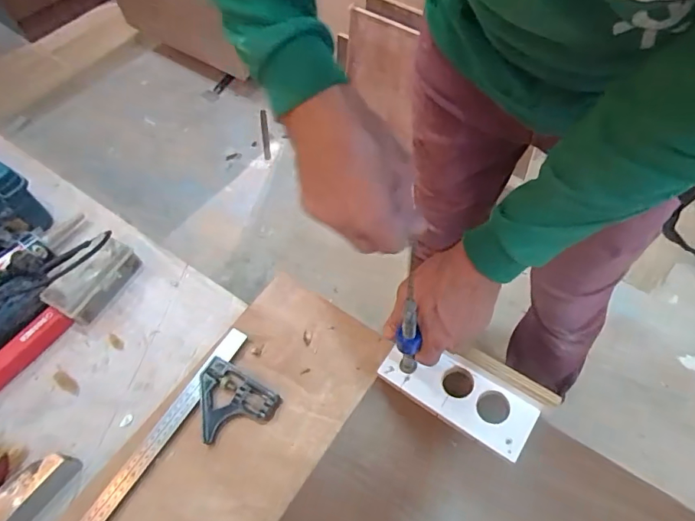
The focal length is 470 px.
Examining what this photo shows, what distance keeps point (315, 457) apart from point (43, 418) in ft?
1.24

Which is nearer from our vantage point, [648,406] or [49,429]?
[49,429]

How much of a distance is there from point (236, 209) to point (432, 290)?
4.115 ft

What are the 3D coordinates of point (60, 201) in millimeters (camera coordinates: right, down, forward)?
(-511, -105, 871)

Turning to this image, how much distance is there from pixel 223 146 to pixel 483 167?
129.0 cm

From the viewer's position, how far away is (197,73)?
6.562 ft

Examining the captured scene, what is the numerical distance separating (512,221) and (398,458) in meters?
0.31

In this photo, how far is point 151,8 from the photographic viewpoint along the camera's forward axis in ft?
6.04

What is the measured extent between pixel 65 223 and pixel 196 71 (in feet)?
4.58

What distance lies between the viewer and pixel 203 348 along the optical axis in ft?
2.19

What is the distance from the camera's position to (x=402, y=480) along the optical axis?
52.4 centimetres

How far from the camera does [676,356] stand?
3.693 feet

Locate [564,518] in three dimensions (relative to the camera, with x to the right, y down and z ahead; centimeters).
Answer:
(23.9, 28.3, 49.3)

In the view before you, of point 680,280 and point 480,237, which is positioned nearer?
point 480,237

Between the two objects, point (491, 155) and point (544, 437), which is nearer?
point (544, 437)

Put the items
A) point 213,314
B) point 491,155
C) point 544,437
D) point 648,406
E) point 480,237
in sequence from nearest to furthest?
point 480,237
point 544,437
point 491,155
point 213,314
point 648,406

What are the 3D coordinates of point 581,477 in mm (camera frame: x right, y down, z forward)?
(265, 246, 509)

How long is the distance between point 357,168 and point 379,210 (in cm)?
3.6

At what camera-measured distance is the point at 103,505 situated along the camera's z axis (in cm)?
54.7

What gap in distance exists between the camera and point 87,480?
58.0 cm

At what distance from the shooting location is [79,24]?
2.33m

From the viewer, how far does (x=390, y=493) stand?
51.7cm

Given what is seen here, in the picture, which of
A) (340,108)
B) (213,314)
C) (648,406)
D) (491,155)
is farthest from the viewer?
(648,406)
